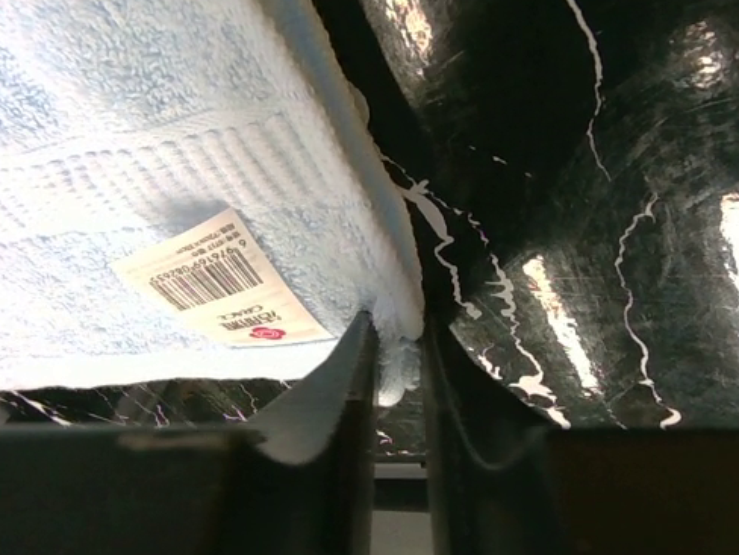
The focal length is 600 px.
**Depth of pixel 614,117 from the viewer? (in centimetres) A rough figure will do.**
It's about 10 centimetres away.

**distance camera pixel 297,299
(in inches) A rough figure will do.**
Maybe 6 inches.

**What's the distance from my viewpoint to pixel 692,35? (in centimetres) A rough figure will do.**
Estimated at 8 centimetres.

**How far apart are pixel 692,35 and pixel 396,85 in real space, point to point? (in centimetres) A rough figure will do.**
I get 5 centimetres.

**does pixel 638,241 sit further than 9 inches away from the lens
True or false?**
False.

